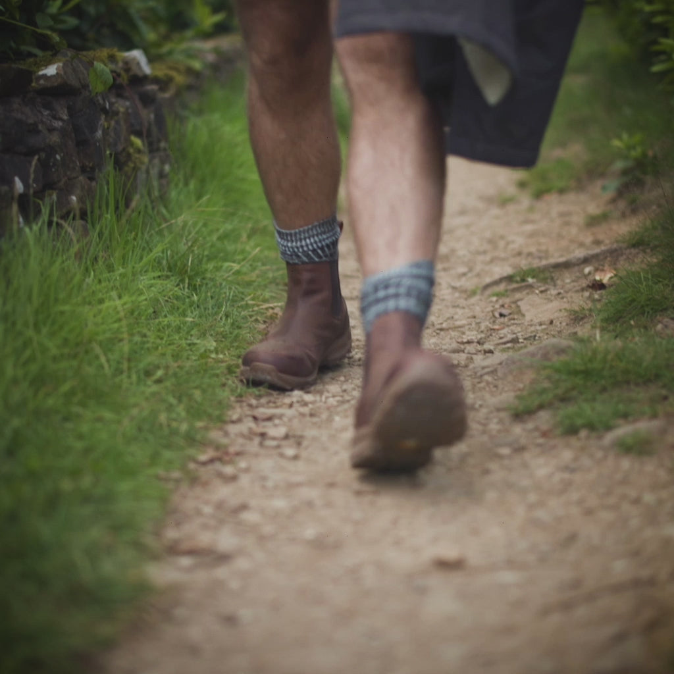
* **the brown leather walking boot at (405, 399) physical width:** 0.12 m
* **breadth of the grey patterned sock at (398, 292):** 0.10 m
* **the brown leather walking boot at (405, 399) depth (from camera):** 1.38 m
